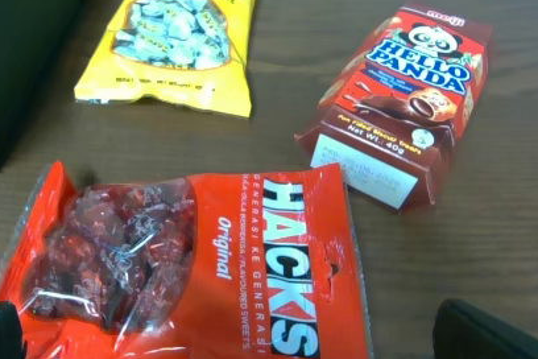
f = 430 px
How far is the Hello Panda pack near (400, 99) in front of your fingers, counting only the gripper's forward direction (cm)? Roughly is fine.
The Hello Panda pack near (400, 99): 16 cm.
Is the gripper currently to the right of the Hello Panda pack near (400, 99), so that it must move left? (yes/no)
No
